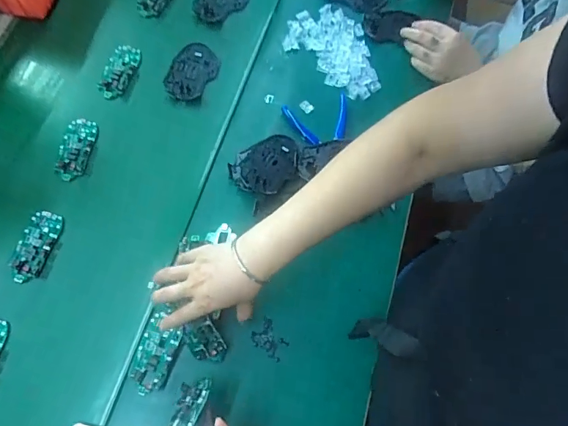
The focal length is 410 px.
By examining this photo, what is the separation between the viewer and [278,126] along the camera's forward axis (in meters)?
0.636

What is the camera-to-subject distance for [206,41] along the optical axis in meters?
0.699

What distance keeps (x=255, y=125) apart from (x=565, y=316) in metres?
0.477

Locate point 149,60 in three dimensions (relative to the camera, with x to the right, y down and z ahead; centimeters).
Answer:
(-22.2, -25.0, 68.1)

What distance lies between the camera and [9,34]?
2.256ft

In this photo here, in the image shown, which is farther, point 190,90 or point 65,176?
point 190,90

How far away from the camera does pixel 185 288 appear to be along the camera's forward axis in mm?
458

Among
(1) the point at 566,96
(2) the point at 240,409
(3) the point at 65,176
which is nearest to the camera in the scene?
(1) the point at 566,96

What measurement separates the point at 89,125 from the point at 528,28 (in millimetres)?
742

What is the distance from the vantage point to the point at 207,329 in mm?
502

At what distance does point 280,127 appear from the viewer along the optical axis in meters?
0.636

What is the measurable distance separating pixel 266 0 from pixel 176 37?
167 millimetres

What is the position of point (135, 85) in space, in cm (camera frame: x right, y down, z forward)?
(-23.6, -20.2, 65.6)

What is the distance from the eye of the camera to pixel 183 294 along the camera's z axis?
0.462 metres

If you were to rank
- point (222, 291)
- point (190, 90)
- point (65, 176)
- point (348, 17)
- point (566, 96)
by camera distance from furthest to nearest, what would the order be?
point (348, 17)
point (190, 90)
point (65, 176)
point (222, 291)
point (566, 96)

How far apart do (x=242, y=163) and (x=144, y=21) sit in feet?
1.105

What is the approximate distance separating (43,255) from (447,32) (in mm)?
687

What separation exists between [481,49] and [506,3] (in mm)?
90

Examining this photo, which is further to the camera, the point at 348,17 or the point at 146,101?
the point at 348,17

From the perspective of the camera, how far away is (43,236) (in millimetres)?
562

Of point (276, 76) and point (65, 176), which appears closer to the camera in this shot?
point (65, 176)

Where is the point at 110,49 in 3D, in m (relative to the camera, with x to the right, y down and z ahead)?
(-0.283, -0.266, 0.674)

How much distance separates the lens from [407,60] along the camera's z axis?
72.1cm
